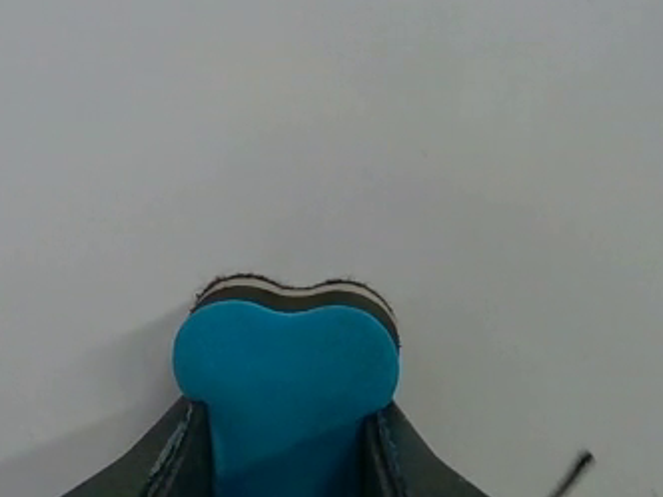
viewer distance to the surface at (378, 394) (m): 0.13
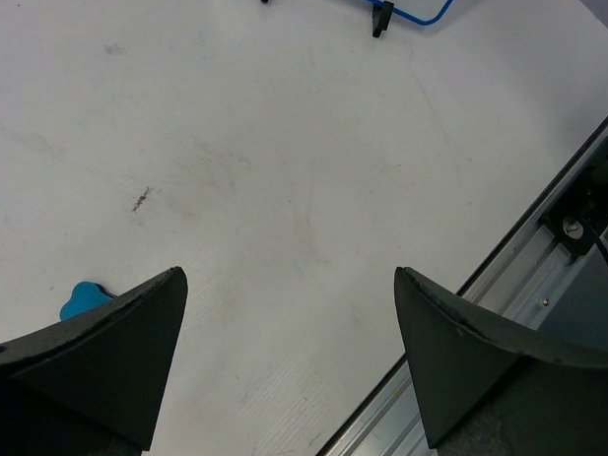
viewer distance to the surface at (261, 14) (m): 0.46
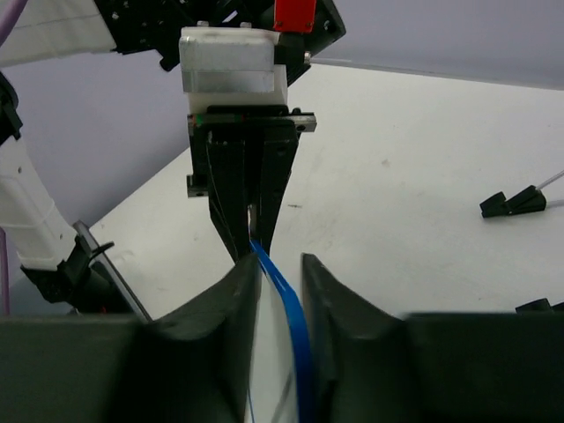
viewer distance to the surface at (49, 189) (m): 0.74
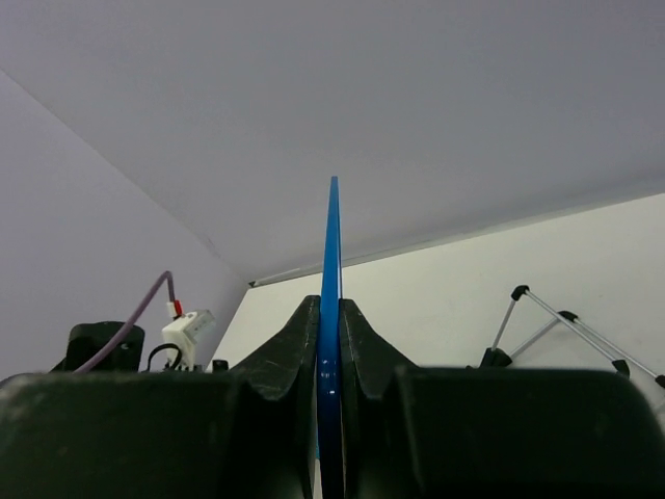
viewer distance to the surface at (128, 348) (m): 0.41
